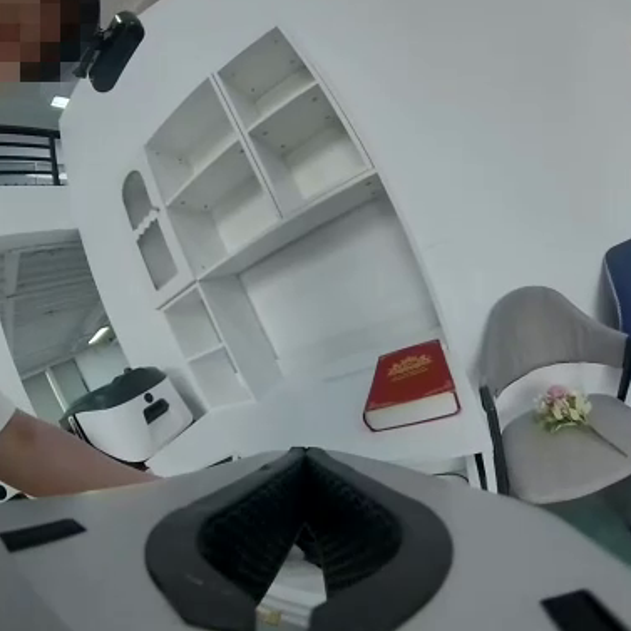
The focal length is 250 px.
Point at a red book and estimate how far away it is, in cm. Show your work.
Position in the image: (410, 384)
Endpoints: (366, 397), (451, 375)
Apparent size = sqrt((451 - 366)^2 + (397 - 375)^2) = 88 px
Real size: about 17.2 cm
Distance from the camera = focal length * real size / apparent size = 250 * 17.2 / 88 = 48.9 cm
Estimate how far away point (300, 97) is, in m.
0.589
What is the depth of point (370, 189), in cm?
69.8
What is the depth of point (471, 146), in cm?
63.6
